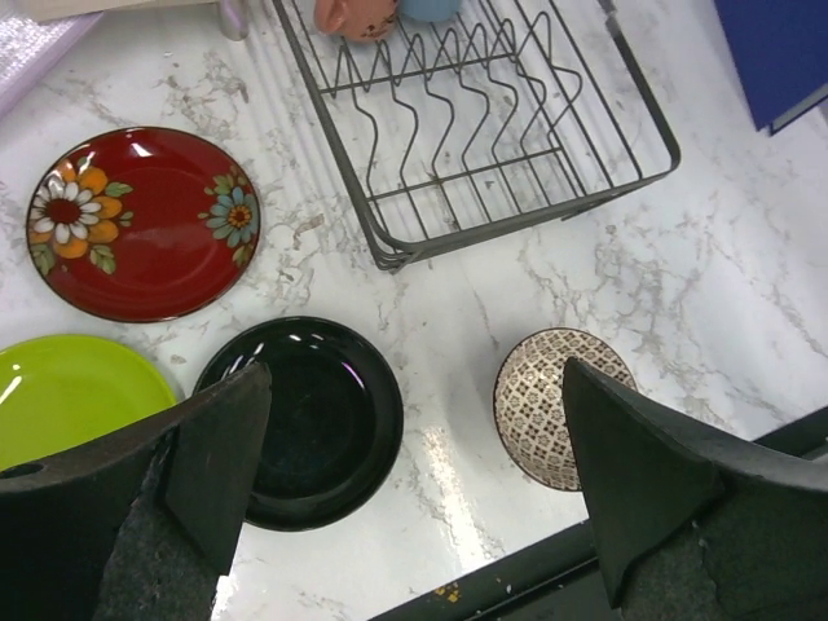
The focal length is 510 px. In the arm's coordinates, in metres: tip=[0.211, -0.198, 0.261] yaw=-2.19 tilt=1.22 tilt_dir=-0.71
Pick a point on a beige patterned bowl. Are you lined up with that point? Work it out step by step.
Beige patterned bowl: at (531, 419)
Spot straight below the gripper: (341, 442)
Error right in the image ≈ 0.149 m
Error up in the image ≈ 0.018 m
Image right, in the arm's axes = (cos(yaw), sin(yaw)) = (cos(-2.19), sin(-2.19)) = (-0.580, -0.814)
Image up, in the arm's axes = (-sin(yaw), cos(yaw)) = (0.814, -0.580)
Move = error right × image right + error up × image up = 0.149 × (-0.580, -0.814) + 0.018 × (0.814, -0.580) = (-0.072, -0.132) m
Goal = tip + move = (0.211, -0.198) + (-0.072, -0.132) = (0.139, -0.330) m
Length of the move = √((-0.072)² + (-0.132)²) = 0.150 m
Lined up (within 0.02 m)? 0.150 ≥ 0.02, so no
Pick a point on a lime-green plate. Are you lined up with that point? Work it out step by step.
Lime-green plate: at (73, 388)
Spot straight below the gripper: (341, 442)
Error right in the image ≈ -0.185 m
Error up in the image ≈ 0.033 m
Image right, in the arm's axes = (cos(yaw), sin(yaw)) = (cos(-2.19), sin(-2.19)) = (-0.580, -0.814)
Image up, in the arm's axes = (-sin(yaw), cos(yaw)) = (0.814, -0.580)
Move = error right × image right + error up × image up = -0.185 × (-0.580, -0.814) + 0.033 × (0.814, -0.580) = (0.134, 0.131) m
Goal = tip + move = (0.211, -0.198) + (0.134, 0.131) = (0.345, -0.067) m
Length of the move = √(0.134² + 0.131²) = 0.187 m
Lined up (within 0.02 m)? 0.187 ≥ 0.02, so no
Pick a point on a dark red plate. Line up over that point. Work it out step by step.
Dark red plate: at (142, 223)
Spot straight below the gripper: (341, 442)
Error right in the image ≈ -0.159 m
Error up in the image ≈ 0.159 m
Image right, in the arm's axes = (cos(yaw), sin(yaw)) = (cos(-2.19), sin(-2.19)) = (-0.580, -0.814)
Image up, in the arm's axes = (-sin(yaw), cos(yaw)) = (0.814, -0.580)
Move = error right × image right + error up × image up = -0.159 × (-0.580, -0.814) + 0.159 × (0.814, -0.580) = (0.222, 0.037) m
Goal = tip + move = (0.211, -0.198) + (0.222, 0.037) = (0.433, -0.161) m
Length of the move = √(0.222² + 0.037²) = 0.225 m
Already lined up (within 0.02 m)? 0.225 ≥ 0.02, so no
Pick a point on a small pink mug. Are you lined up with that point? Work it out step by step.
Small pink mug: at (360, 20)
Spot straight below the gripper: (341, 442)
Error right in the image ≈ -0.005 m (measured in the arm's xy plane; from this camera angle, the point appears right of the landing spot)
Error up in the image ≈ 0.349 m
Image right, in the arm's axes = (cos(yaw), sin(yaw)) = (cos(-2.19), sin(-2.19)) = (-0.580, -0.814)
Image up, in the arm's axes = (-sin(yaw), cos(yaw)) = (0.814, -0.580)
Move = error right × image right + error up × image up = -0.005 × (-0.580, -0.814) + 0.349 × (0.814, -0.580) = (0.287, -0.198) m
Goal = tip + move = (0.211, -0.198) + (0.287, -0.198) = (0.498, -0.396) m
Length of the move = √(0.287² + (-0.198)²) = 0.349 m
Lined up (within 0.02 m)? 0.349 ≥ 0.02, so no
